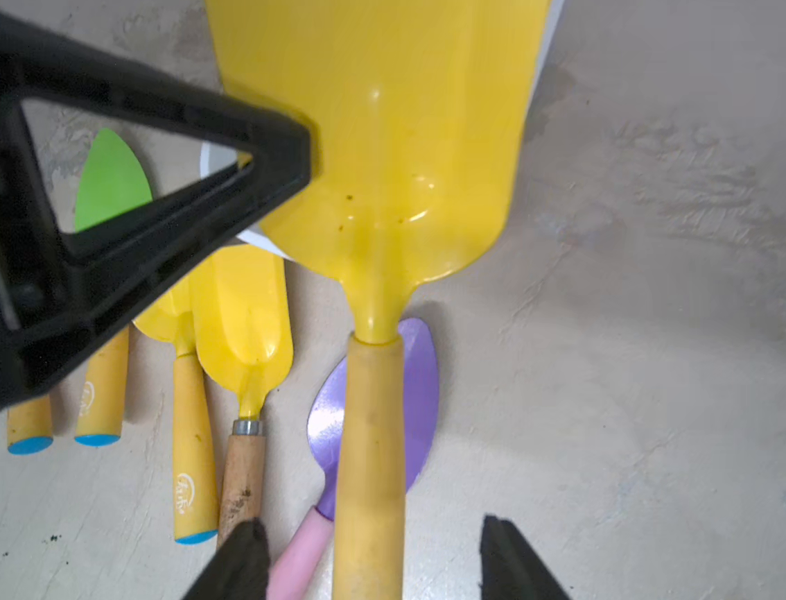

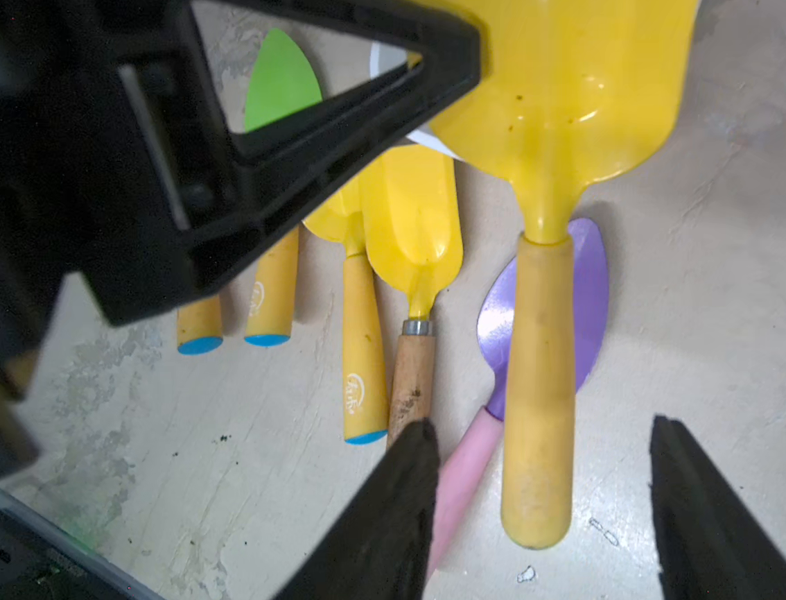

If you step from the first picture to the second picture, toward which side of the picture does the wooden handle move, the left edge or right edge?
Right edge.
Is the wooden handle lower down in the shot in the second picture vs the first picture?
No.
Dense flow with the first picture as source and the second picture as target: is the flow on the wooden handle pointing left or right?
Right.
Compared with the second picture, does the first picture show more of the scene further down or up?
Up.
